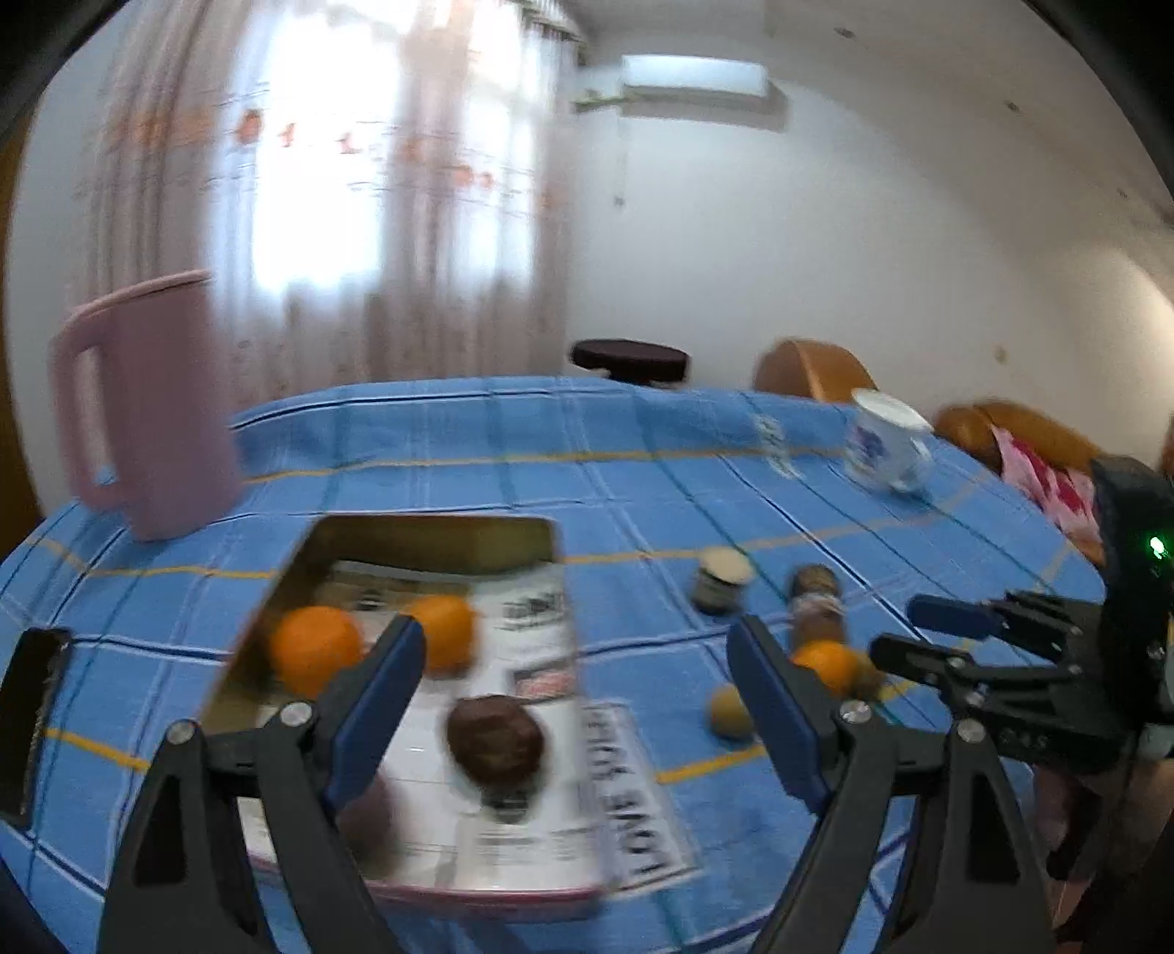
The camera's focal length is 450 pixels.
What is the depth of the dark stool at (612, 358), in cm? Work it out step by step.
Physical size ≈ 57.3 cm
Opposite edges: (570, 352), (687, 370)
Size in the image = √((687 − 570)² + (370 − 352)²) = 118 px
Depth = focal length × physical size / size in the image = 450 × 57.3 / 118 = 218.5 cm
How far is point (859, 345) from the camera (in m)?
2.09
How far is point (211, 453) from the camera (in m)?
0.29
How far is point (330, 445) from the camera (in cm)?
39.2
